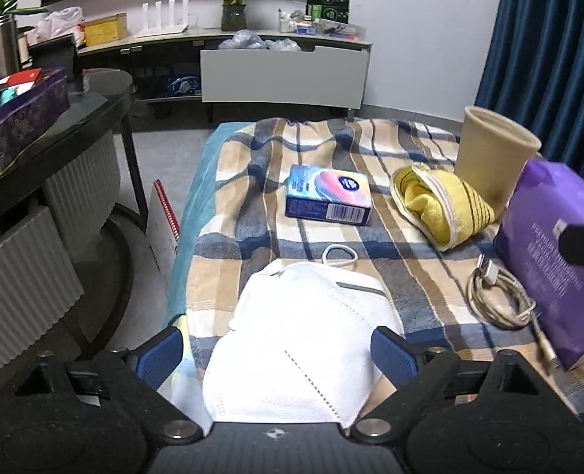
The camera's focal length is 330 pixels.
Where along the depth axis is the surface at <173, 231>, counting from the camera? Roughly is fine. 581 millimetres
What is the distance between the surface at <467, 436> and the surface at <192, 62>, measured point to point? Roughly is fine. 1407 millimetres
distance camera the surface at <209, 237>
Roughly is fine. 249 millimetres
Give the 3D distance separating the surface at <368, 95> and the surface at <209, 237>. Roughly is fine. 1622 millimetres
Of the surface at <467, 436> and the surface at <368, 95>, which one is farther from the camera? the surface at <368, 95>
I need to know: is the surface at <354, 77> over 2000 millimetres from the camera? no
